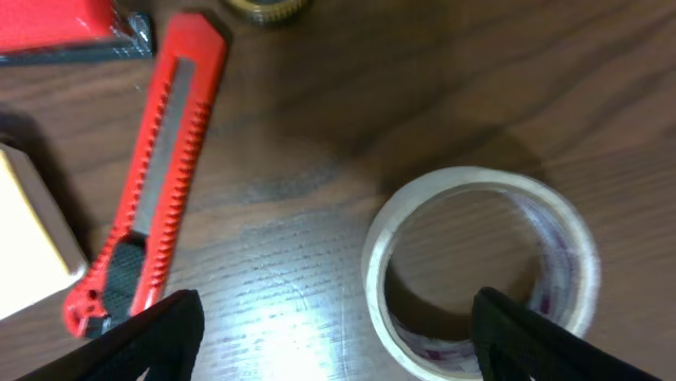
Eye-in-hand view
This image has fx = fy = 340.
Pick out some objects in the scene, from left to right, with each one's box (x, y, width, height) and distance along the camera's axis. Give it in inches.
1. red stapler: [0, 0, 153, 66]; 4.3 in
2. red utility knife: [62, 14, 164, 324]; 5.7 in
3. clear tape roll: [362, 167, 238, 214]; 5.5 in

